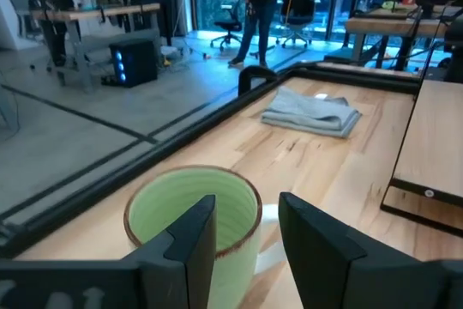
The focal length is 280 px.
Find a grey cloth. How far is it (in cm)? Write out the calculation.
Position in the image: (302, 112)
Edge pixels: (270, 104), (356, 121)
Apparent size = √((356 − 270)² + (121 − 104)²) = 88 px
True size ≈ 16.0 cm
Depth = focal length × true size ÷ apparent size = 280 × 16.0 ÷ 88 = 50.9 cm
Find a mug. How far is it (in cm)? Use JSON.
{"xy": [171, 193], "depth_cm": 21.2}
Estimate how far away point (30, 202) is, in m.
1.659
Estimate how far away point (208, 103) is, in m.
2.908
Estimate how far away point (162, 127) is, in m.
2.464
